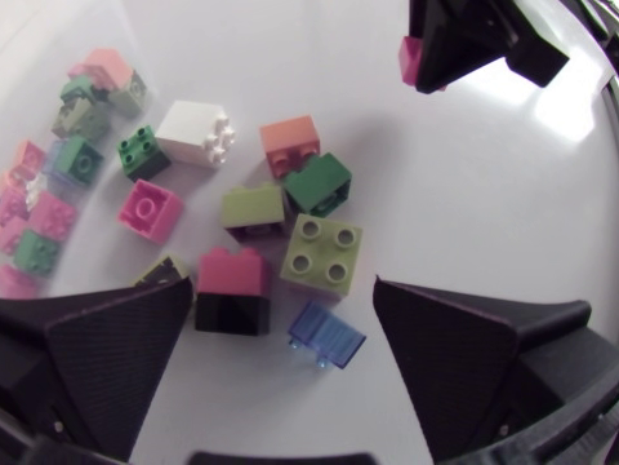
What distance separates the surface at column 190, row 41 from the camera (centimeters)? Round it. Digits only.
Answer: 23
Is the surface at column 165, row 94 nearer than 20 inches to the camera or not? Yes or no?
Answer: yes
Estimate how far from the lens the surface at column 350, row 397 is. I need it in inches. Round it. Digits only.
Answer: 6
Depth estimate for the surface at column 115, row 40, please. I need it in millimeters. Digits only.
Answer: 138
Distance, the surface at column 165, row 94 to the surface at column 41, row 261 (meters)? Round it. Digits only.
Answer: 0.18
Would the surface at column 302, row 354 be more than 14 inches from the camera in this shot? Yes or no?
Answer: no
